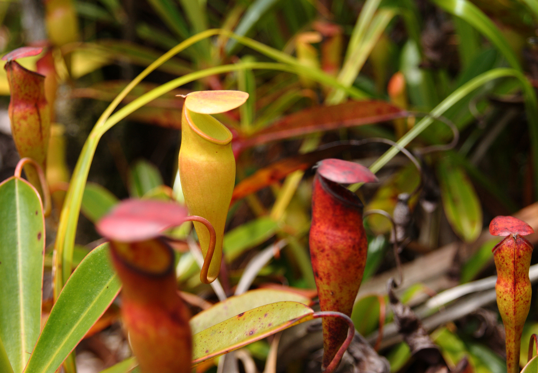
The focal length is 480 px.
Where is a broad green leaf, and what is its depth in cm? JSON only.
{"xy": [247, 328], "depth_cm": 25.0}
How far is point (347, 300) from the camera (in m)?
0.262
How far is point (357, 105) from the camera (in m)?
0.433
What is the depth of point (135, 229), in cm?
16.1
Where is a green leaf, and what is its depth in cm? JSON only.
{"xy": [241, 306], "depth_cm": 31.0}
